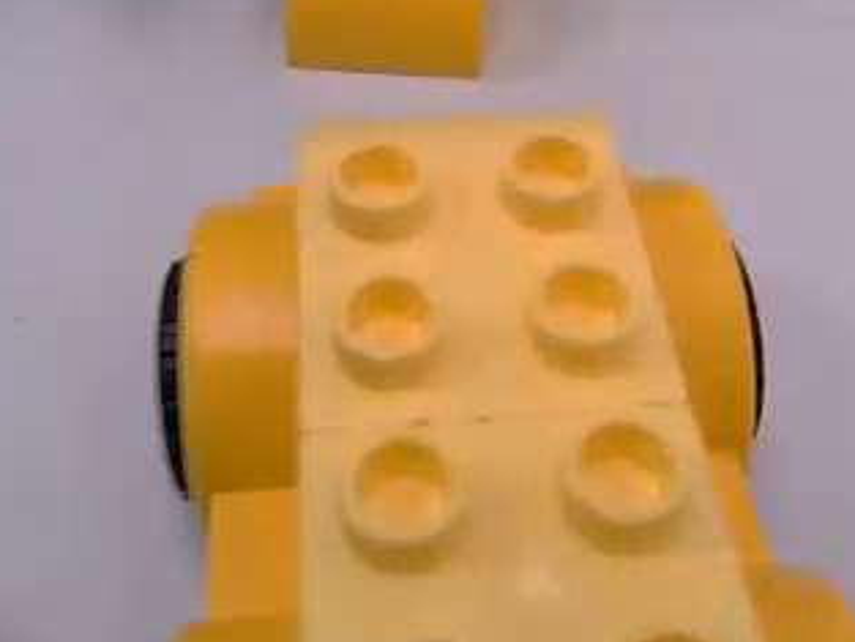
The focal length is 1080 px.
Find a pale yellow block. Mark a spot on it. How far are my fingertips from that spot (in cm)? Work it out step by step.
Where the fingertips would meet: at (461, 591), depth ≈ 9.5 cm
Pale yellow block: at (534, 602), depth ≈ 7.4 cm
Forward = object depth - fingertip depth = 7.4 - 9.5 = -2.1 cm
Right of the fingertips ≈ 0.5 cm
Down from the fingertips ≈ -0.7 cm
Distance = √(forward² + right² + down²) = √((-2.1)² + 0.5² + (-0.7)²) = 2.3 cm
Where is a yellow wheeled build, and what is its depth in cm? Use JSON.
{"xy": [460, 361], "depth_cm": 8.8}
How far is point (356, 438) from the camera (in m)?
0.081
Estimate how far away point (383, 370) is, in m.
0.085
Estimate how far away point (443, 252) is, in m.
0.095
